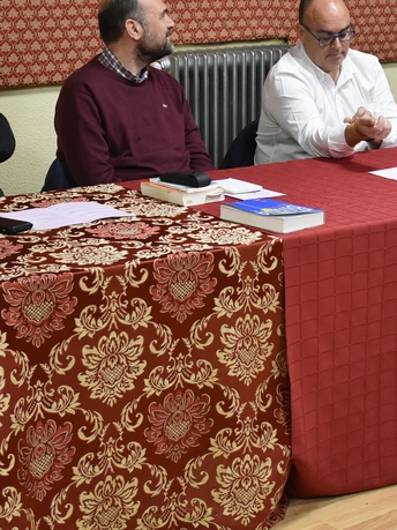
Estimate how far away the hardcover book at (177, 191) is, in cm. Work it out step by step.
Opposite edges: (141, 191), (225, 197)
Actual size ≈ 23.7 cm
Size in the image = √((225 − 141)² + (197 − 191)²) = 84 px
Focal length ≈ 1160 px
Depth = focal length × actual size / size in the image = 1160 × 23.7 / 84 = 327.3 cm
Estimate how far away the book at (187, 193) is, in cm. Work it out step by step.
Opposite edges: (140, 190), (225, 197)
Actual size ≈ 23.8 cm
Size in the image = √((225 − 140)² + (197 − 190)²) = 85 px
Depth = focal length × actual size / size in the image = 1160 × 23.8 / 85 = 324.8 cm
